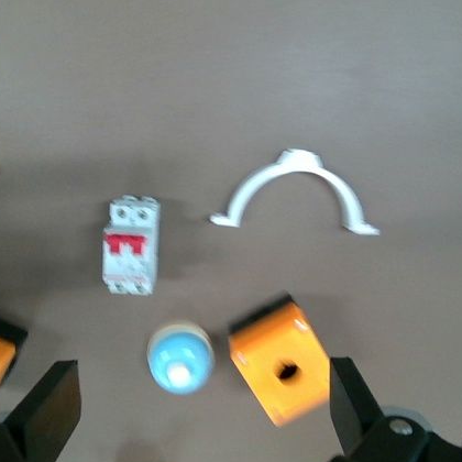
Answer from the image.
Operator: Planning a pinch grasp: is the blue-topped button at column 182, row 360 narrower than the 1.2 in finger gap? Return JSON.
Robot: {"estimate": false}
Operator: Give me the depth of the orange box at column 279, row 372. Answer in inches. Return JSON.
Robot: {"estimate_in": 14.9}
